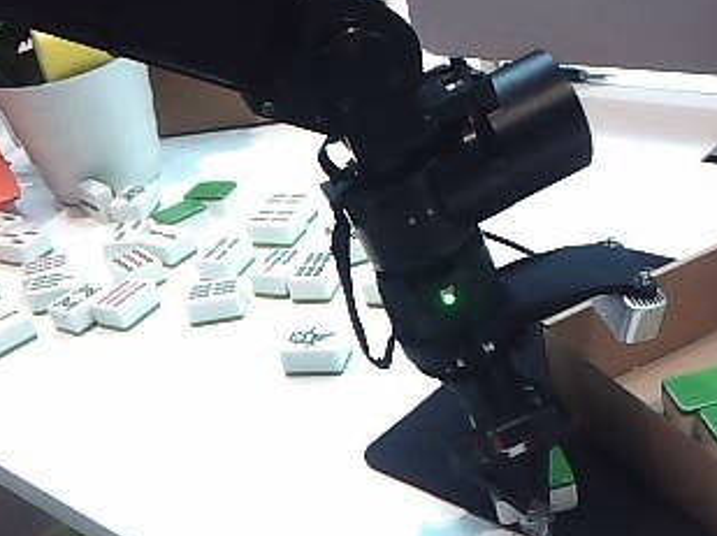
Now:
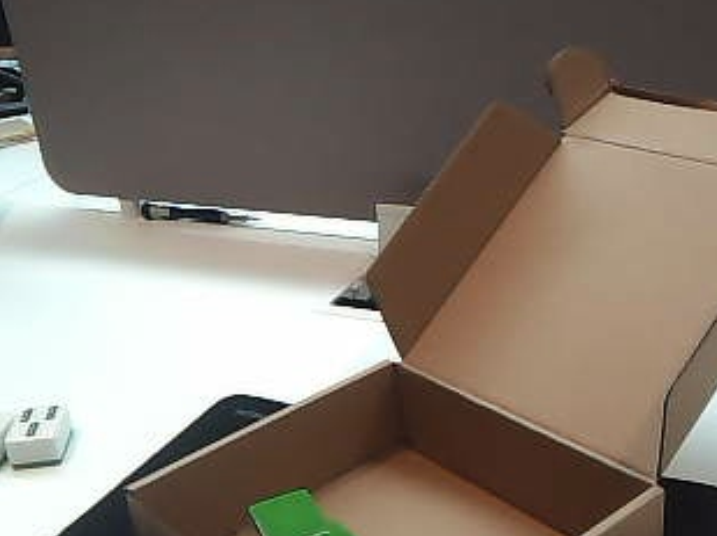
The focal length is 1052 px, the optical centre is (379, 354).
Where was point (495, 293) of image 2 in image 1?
out of view
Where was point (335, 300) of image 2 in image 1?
[705, 157]
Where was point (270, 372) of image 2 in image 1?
[645, 226]
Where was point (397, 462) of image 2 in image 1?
out of view
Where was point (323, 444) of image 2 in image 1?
[714, 293]
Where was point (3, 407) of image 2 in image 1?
hidden
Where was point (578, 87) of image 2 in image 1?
out of view
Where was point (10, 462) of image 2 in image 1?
hidden
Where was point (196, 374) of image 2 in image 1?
[573, 227]
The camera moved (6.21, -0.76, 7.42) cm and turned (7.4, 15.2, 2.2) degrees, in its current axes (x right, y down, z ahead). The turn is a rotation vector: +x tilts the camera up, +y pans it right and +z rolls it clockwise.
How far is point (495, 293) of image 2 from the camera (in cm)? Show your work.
Match in image 1: out of view, so can't triangulate
Estimated depth ≈ 63.6 cm
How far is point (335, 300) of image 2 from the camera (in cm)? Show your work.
Match in image 1: (705, 157)
Lens distortion: small
Without the rotation = (705, 157) rotated by (-7.4, -15.2, -2.2) degrees = (408, 295)
Shift in x = 408 - 335 = 73 px
Pixels from centre = 408 - 379 = 29 px
Depth = (focal length · move right - pixels from centre · move ahead) / shift = (1052 · 6.21 - 29 · 7.42) / 73 = (6532.92 - 215.18) / 73 = 6317.74 / 73 = 86.5 cm
